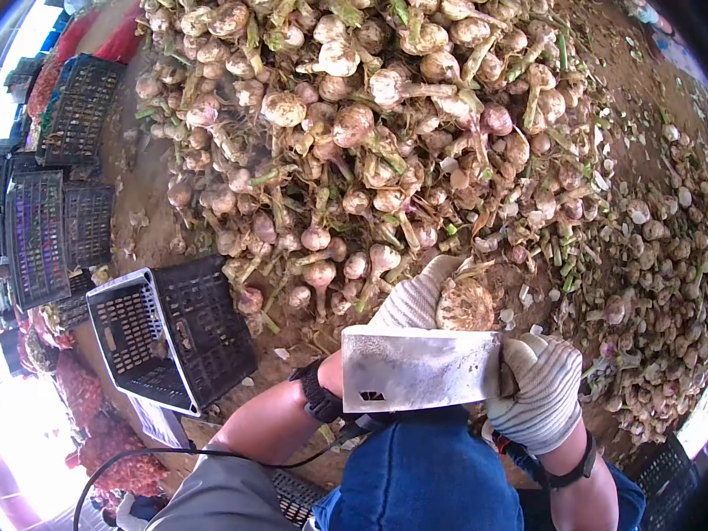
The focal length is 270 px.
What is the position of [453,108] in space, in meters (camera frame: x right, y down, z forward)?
(0.132, -0.205, 0.294)

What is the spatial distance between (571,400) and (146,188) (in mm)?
1036

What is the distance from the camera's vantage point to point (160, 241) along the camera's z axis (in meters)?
0.63

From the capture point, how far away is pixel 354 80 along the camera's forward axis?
294 mm

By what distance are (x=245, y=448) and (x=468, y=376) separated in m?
0.23

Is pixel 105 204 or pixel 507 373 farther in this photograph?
pixel 105 204

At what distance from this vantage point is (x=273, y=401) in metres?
0.24

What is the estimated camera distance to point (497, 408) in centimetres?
18.0

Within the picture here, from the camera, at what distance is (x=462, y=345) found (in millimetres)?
178

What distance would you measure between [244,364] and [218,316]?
12.9 centimetres

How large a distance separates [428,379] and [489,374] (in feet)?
0.20

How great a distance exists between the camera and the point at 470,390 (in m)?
0.17

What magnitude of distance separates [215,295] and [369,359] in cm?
48.9

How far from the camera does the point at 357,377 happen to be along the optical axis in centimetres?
14.6

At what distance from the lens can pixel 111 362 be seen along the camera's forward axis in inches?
18.93

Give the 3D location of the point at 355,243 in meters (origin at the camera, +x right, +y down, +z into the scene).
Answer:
(0.004, -0.041, 0.516)

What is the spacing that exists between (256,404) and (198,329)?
0.937ft

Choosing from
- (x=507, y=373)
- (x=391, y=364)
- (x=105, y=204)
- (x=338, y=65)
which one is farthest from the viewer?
(x=105, y=204)

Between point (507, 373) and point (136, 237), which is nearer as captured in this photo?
point (507, 373)

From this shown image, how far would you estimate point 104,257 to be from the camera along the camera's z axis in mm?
671

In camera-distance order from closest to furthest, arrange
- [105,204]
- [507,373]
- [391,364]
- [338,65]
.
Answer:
1. [391,364]
2. [507,373]
3. [338,65]
4. [105,204]

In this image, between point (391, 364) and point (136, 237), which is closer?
point (391, 364)

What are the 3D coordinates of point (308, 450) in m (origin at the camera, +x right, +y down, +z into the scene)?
(-0.117, 0.508, 0.614)
